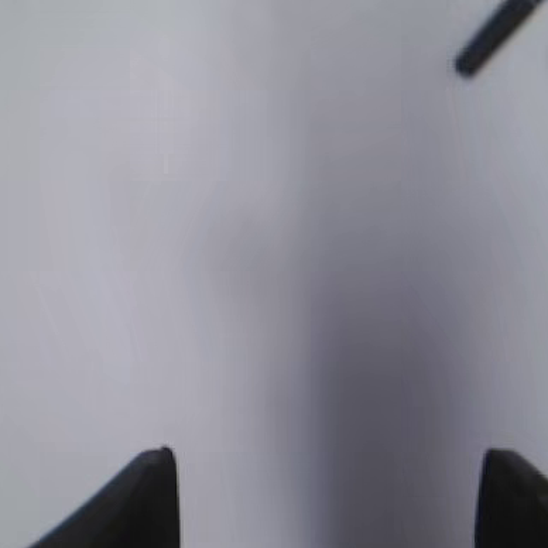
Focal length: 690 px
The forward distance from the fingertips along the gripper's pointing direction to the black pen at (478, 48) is 122 mm.
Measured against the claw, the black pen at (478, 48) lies right.
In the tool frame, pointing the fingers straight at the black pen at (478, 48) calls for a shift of 47 mm right and 71 mm up.
